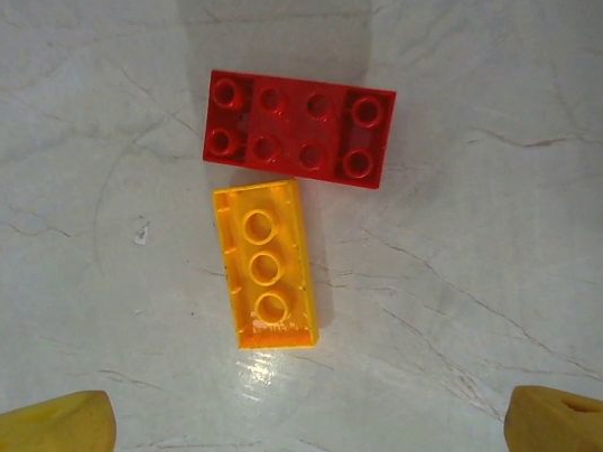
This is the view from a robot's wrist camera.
Question: Is the red lego at (323, 131) more than 20 mm wide from edge to edge?
Answer: Yep

Question: Given the location of the orange lego at (258, 217), what camera-frame translation (left/right, up/down, forward/back) would bring the red lego at (323, 131) to it? Report lengths in millimetres. No need to be exact.
Answer: left 24, down 27, forward 21

